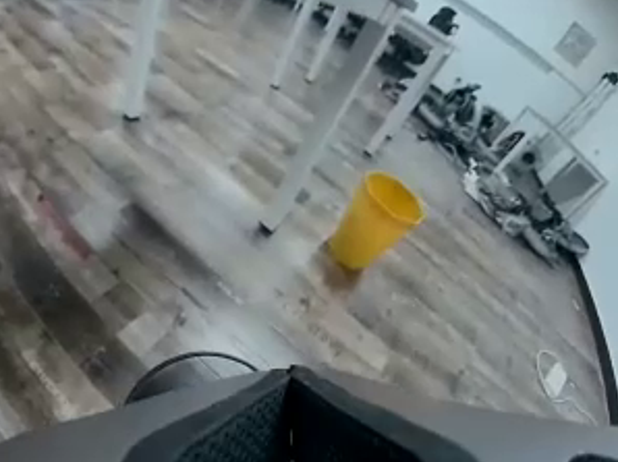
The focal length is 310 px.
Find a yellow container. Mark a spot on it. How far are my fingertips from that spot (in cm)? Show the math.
Where the fingertips would meet: at (305, 362), depth ≈ 11.0 cm
Yellow container: at (374, 220), depth ≈ 92.6 cm
Forward = object depth - fingertip depth = 92.6 - 11.0 = 81.6 cm
Right of the fingertips ≈ 26.3 cm
Down from the fingertips ≈ -4.4 cm
Distance = √(forward² + right² + down²) = √(81.6² + 26.3² + (-4.4)²) = 85.8 cm
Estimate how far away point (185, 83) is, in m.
1.513
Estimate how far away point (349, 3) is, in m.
0.366
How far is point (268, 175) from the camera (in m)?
1.264
